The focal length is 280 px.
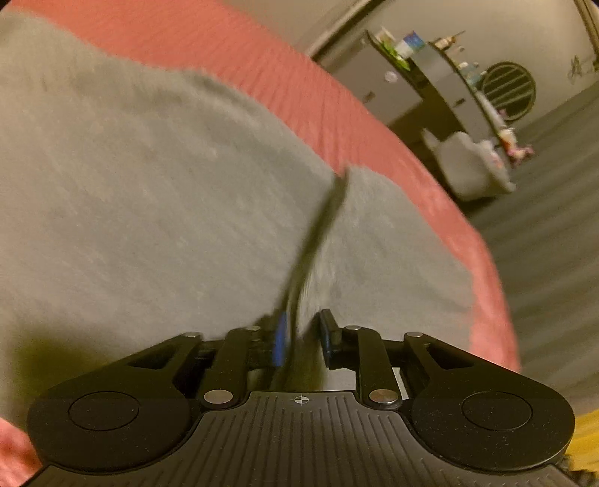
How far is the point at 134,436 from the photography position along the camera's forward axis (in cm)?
4.0

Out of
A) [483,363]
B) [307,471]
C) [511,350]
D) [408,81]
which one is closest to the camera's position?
[307,471]

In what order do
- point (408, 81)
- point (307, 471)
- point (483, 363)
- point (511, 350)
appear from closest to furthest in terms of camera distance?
1. point (307, 471)
2. point (483, 363)
3. point (511, 350)
4. point (408, 81)

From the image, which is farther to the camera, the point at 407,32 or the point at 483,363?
the point at 407,32

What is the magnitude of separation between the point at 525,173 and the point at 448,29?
1003 mm

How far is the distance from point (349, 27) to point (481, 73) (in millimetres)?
879

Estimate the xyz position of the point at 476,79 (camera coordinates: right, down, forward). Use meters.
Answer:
(1.047, -1.019, 1.219)

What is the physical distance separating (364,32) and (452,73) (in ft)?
1.775

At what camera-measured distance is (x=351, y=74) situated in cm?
118.8

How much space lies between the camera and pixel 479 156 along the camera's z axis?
1.158 m

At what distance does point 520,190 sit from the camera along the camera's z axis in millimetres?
1278

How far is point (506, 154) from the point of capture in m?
1.350

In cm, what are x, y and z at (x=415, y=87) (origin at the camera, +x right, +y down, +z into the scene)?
(57.1, -81.9, 117.2)

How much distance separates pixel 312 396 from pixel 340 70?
4.792ft

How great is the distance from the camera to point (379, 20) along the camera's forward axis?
1.159m

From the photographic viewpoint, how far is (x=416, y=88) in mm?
1175

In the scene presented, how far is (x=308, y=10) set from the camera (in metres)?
1.218

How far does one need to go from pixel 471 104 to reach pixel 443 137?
28.0 cm

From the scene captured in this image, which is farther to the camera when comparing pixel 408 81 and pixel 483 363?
pixel 408 81

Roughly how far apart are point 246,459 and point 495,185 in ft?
5.270

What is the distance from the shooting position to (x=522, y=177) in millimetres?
1301

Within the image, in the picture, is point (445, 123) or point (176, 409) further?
point (445, 123)

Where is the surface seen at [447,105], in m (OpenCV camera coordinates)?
(0.787, -0.778, 1.235)
